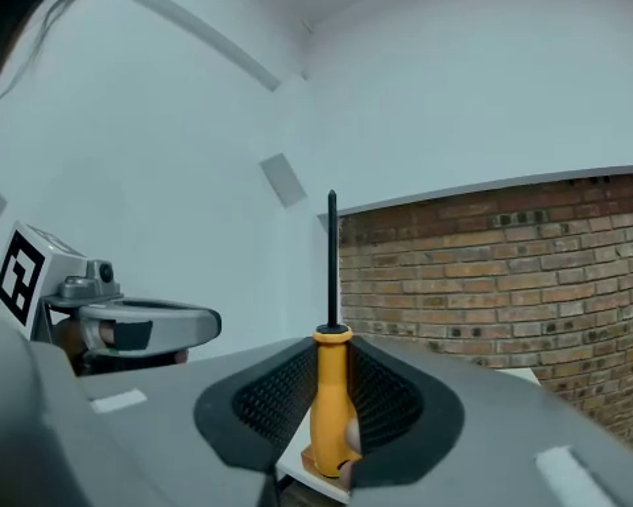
Seen from the camera, the spot at pixel (x=492, y=297) lies at a depth of 55.1 centimeters.
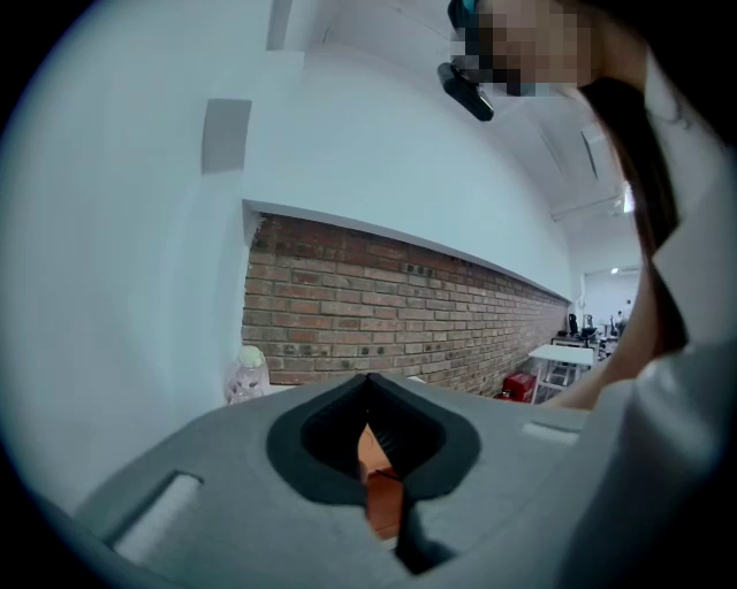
Seen from the camera, the spot at pixel (x=214, y=227) lies at a depth of 38.2 centimeters.
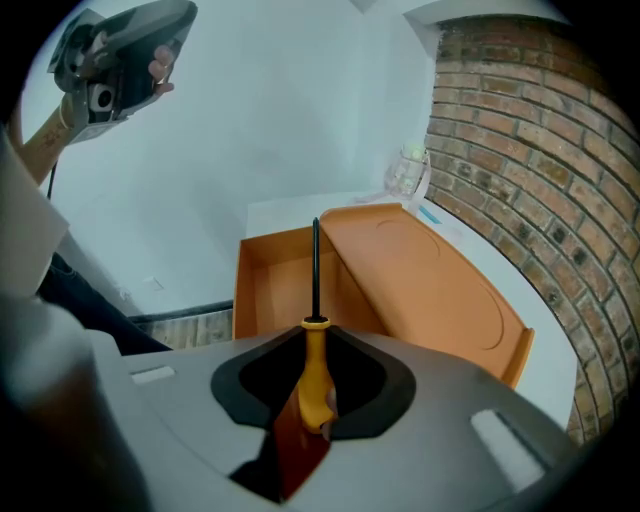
Seen from the camera, the spot at pixel (x=407, y=281) lies at a depth of 12.7 centimeters.
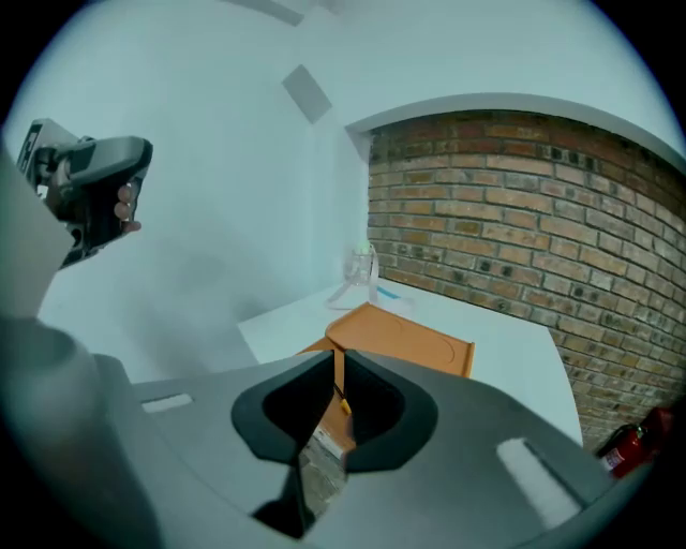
Seen from the camera, the spot at pixel (x=271, y=127) lies at a depth of 46.8 centimeters.
